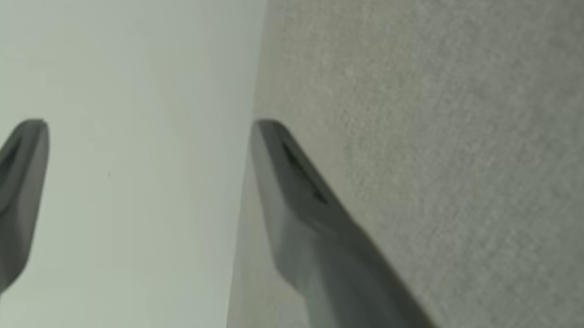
Prompt: What is the depth separation between the point at (356, 107) and the point at (234, 55), the farther of the two, in inches?
Response: 16.8 in.

Prompt: What's the distance between the point at (54, 41) and the point at (88, 14), in inches?
Response: 2.4 in.

Prompt: How far into the scene is the point at (395, 236), counting from the camera, in inches?
Response: 9.4 in.

Prompt: I want to know how far the point at (54, 41) is from the camera. (in inches)
Response: 23.4 in.

